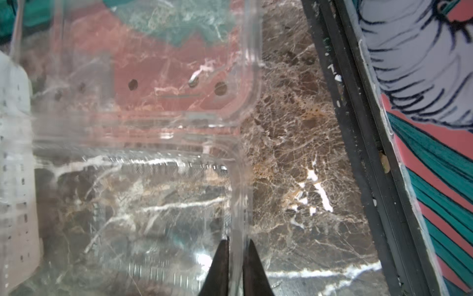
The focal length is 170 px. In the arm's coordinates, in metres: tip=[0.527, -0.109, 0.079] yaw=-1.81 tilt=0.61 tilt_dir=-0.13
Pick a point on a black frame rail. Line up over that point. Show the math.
Black frame rail: at (358, 128)
Where the gripper would land: (239, 220)
Error right in the picture ≈ 0.115 m
Error up in the picture ≈ 0.082 m
Picture right, in the arm's axes = (cos(yaw), sin(yaw)) = (cos(-1.81), sin(-1.81)) = (-0.237, -0.972)
Picture up, in the arm's axes = (-sin(yaw), cos(yaw)) = (0.972, -0.237)
Move = error right * picture right + error up * picture up = 0.115 * (-0.237, -0.972) + 0.082 * (0.972, -0.237) = (0.052, -0.131) m
Target = tip + move = (0.527, -0.109) + (0.052, -0.131) = (0.579, -0.240) m
Distance to move = sqrt(0.052^2 + (-0.131)^2) = 0.141 m
Lined up before the move (within 0.02 m)? 0.141 >= 0.02, so no
